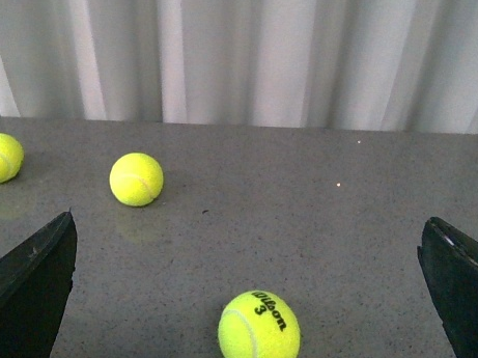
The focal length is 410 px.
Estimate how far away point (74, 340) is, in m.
0.373
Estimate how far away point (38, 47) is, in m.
0.700
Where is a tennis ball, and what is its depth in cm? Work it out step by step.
Pixel: (259, 328)
Edges: (218, 334), (300, 334)
Span in pixels = 300 − 218 = 82 px
True span ≈ 6.6 cm
Distance from the camera = focal length × true span ÷ span in pixels = 410 × 6.6 ÷ 82 = 33.0 cm
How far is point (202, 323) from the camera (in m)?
0.389
